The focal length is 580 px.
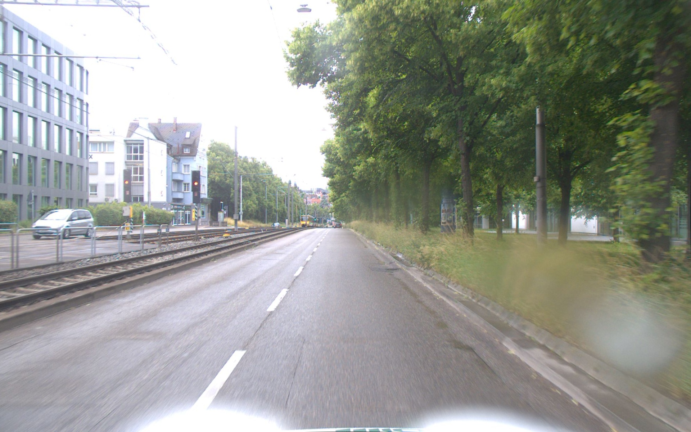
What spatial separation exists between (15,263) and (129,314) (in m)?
9.16

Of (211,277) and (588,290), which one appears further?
(211,277)

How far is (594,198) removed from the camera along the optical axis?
43.4 meters

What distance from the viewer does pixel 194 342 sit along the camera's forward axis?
7192 mm

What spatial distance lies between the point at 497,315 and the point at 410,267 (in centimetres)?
914

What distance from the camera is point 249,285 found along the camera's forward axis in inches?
522

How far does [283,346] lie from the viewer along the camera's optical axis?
279 inches

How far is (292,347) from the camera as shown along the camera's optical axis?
22.9 feet

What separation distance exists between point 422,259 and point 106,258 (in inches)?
404

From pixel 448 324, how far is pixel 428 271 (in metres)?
6.59

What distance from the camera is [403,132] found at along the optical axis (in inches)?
1142

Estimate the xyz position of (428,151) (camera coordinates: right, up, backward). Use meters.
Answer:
(3.41, 2.56, -25.60)

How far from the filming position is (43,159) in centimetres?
5586

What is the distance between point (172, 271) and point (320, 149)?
1258 inches

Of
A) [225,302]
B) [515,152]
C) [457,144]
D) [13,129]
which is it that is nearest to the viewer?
[225,302]

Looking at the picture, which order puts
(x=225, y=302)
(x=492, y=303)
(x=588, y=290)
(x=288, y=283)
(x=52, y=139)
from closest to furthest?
(x=588, y=290) < (x=492, y=303) < (x=225, y=302) < (x=288, y=283) < (x=52, y=139)

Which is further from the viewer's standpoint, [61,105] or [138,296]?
[61,105]

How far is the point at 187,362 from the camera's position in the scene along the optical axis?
6204mm

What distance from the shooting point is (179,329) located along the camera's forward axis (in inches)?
316

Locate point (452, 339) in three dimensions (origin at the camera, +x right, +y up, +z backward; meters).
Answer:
(1.36, -1.62, -7.78)

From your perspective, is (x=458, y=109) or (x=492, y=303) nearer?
(x=492, y=303)

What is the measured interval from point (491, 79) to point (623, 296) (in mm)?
9014

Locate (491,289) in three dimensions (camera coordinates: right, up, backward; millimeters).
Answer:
(2365, -1240, -9808)
